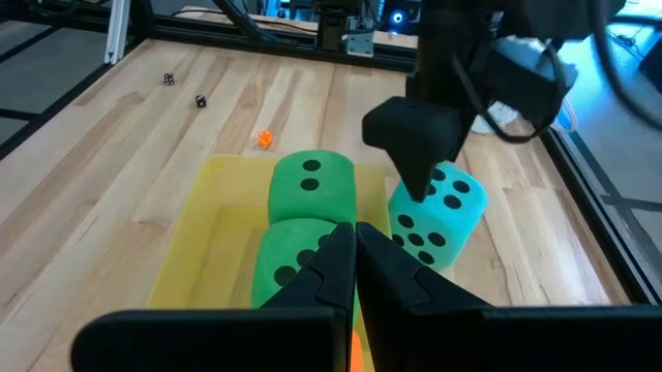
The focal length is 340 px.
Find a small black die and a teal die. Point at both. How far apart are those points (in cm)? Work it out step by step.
Small black die: at (201, 101), depth: about 51.5 cm
Teal die: at (432, 223), depth: about 30.8 cm
Offset across the image: about 33.0 cm
Depth offset = 51.5 - 30.8 = 20.7 cm
Straight-line distance = sqrt(offset across the image^2 + depth offset^2) = sqrt(33.0^2 + 20.7^2) = 39.0 cm
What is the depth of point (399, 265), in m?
0.075
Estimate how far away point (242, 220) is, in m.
0.375
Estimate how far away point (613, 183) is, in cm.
190.8
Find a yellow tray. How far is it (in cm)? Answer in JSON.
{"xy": [205, 275], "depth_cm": 32.6}
